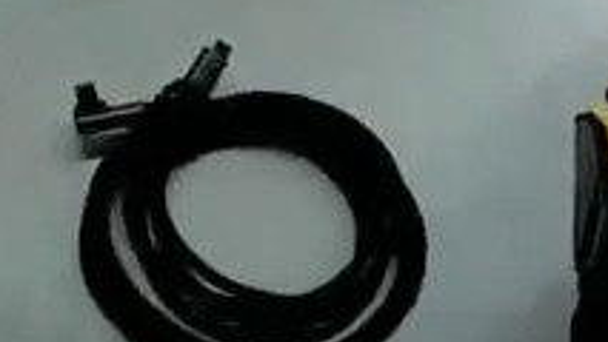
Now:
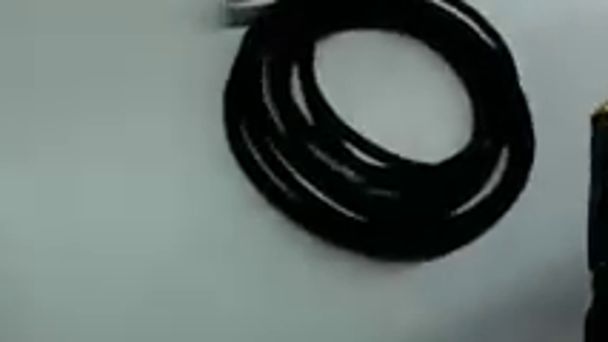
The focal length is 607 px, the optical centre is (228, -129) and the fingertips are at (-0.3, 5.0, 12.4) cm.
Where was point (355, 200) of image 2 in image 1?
[223, 335]
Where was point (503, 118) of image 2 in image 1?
[390, 230]
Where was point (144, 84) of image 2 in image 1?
out of view
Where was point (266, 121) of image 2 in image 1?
[118, 262]
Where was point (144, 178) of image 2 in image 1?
[3, 319]
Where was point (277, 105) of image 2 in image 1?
[132, 245]
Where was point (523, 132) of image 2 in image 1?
[413, 242]
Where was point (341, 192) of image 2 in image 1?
[206, 328]
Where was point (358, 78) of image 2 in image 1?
[221, 206]
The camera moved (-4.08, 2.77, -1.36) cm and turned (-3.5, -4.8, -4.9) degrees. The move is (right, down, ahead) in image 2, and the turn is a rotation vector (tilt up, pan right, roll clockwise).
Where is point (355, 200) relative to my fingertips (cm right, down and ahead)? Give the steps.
Same point in image 1: (223, 335)
Lens distortion: too large to triangulate
Depth by eye ≈ 16.0 cm
Right of the camera ≈ 3.8 cm
Down from the camera ≈ 9.9 cm
From the fingertips = (right, down, depth) − fingertips = (3.8, 9.9, 16.0) − (-0.3, 5.0, 12.4) = (4.1, 4.9, 3.6) cm
Would the fingertips close on that exact spot? no
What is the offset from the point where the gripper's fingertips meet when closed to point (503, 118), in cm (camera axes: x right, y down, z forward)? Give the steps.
Same point in image 1: (390, 230)
Lens distortion: too large to triangulate
Depth by eye ≈ 19.2 cm
Right of the camera ≈ 10.0 cm
Down from the camera ≈ 9.0 cm
From the fingertips = (right, down, depth) − fingertips = (10.0, 9.0, 19.2) − (-0.3, 5.0, 12.4) = (10.3, 4.0, 6.8) cm
Would the fingertips close on that exact spot? no
